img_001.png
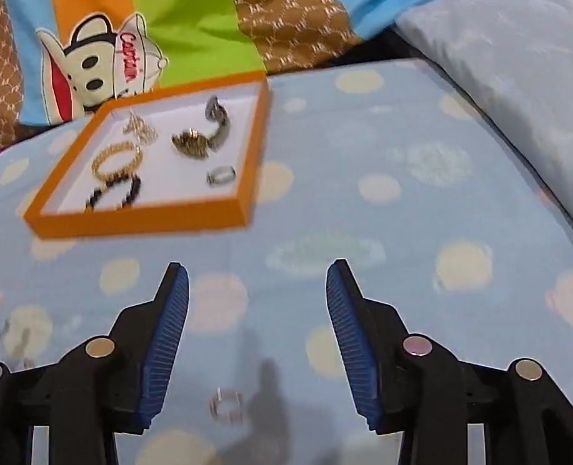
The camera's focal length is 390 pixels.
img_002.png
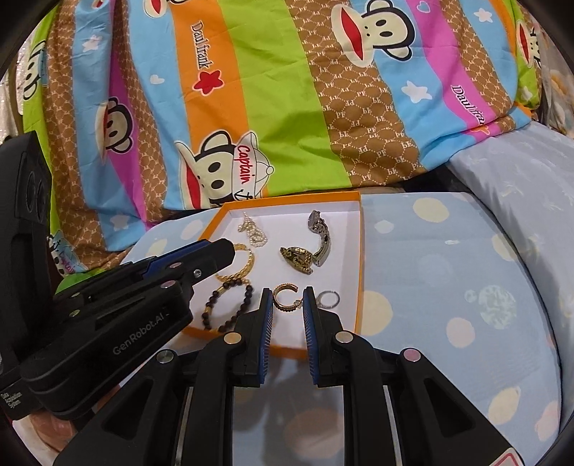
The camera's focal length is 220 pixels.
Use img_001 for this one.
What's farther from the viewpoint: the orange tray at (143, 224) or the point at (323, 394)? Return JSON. {"estimate": "orange tray at (143, 224)"}
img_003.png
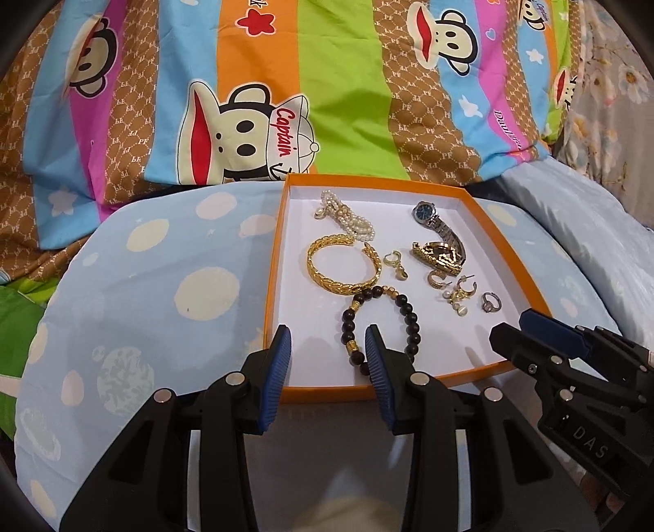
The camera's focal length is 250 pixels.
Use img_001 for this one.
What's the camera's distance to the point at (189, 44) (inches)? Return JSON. {"estimate_in": 19.7}
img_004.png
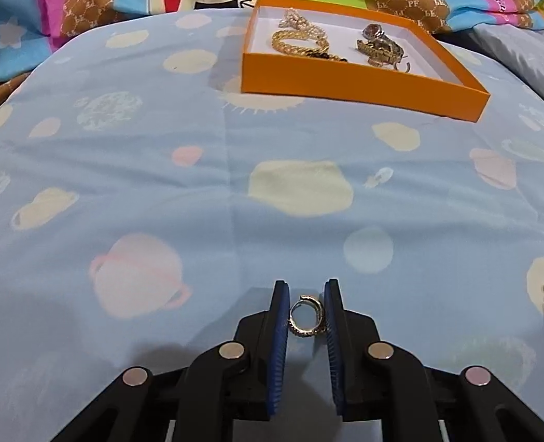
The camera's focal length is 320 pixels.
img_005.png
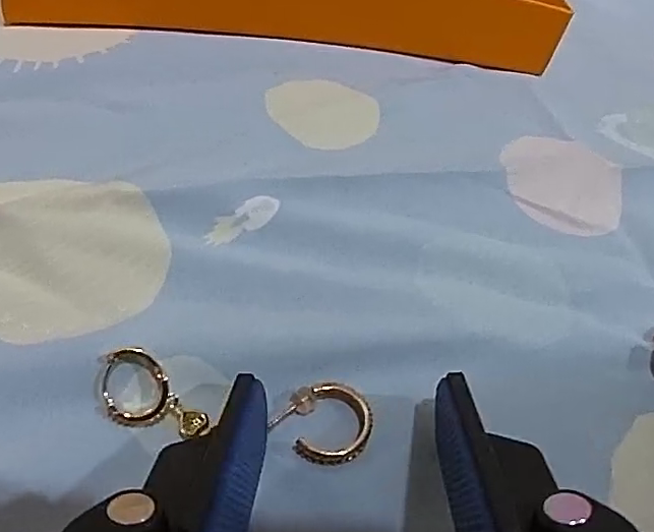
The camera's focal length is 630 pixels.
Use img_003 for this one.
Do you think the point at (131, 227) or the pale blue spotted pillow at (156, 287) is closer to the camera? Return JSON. {"estimate": "pale blue spotted pillow at (156, 287)"}
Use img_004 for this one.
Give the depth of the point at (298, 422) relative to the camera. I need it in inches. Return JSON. {"estimate_in": 3.9}
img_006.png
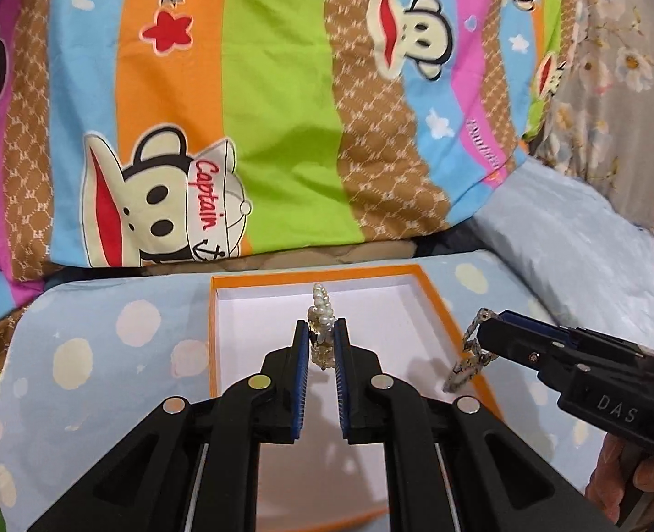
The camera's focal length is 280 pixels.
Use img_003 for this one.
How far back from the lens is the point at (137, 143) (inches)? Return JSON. {"estimate_in": 11.1}
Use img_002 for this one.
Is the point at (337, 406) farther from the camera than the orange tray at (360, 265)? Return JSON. {"estimate": false}
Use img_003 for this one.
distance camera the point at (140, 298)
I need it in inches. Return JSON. {"estimate_in": 6.1}
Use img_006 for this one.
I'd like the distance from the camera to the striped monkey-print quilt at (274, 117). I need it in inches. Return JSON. {"estimate_in": 11.7}
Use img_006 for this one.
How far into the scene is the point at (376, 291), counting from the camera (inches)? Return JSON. {"estimate_in": 11.2}
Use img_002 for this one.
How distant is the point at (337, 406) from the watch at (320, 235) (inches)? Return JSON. {"estimate_in": 7.4}
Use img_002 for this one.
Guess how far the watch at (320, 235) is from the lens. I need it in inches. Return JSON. {"estimate_in": 10.5}
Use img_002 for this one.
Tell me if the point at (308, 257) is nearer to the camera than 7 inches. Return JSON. {"estimate": false}
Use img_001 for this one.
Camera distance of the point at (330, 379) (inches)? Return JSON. {"estimate_in": 7.5}
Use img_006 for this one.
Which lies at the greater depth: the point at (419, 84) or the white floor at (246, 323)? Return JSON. {"estimate": "point at (419, 84)"}
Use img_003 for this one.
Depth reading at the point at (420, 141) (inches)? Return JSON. {"estimate_in": 13.9}
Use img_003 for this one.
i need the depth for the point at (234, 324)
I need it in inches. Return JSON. {"estimate_in": 6.0}
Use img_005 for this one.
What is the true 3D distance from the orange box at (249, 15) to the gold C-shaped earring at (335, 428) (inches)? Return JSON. {"estimate_in": 5.4}
